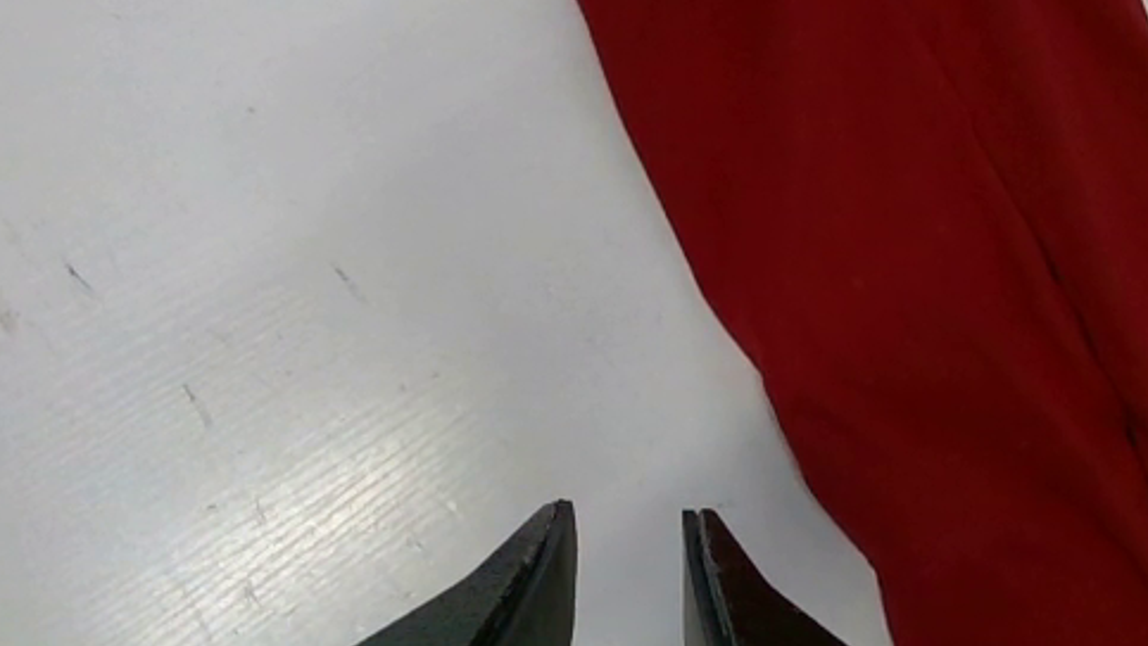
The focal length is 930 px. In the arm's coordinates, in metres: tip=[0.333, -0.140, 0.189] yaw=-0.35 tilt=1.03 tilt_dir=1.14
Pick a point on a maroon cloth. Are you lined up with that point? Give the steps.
Maroon cloth: pixel (968, 219)
Where the gripper would land if it went straight down: (573, 535)
Error right in the picture ~ 0.140 m
Error up in the picture ~ 0.117 m
Picture right, in the arm's axes = (cos(yaw), sin(yaw)) = (cos(-0.35), sin(-0.35)) = (0.939, -0.343)
Picture up, in the arm's axes = (-sin(yaw), cos(yaw)) = (0.343, 0.939)
Move = error right * picture right + error up * picture up = 0.140 * (0.939, -0.343) + 0.117 * (0.343, 0.939) = (0.172, 0.062) m
Target = tip + move = (0.333, -0.140) + (0.172, 0.062) = (0.505, -0.078) m
Length of the move = sqrt(0.172**2 + 0.062**2) = 0.183 m
Lined up (within 0.02 m)? 0.183 >= 0.02, so no
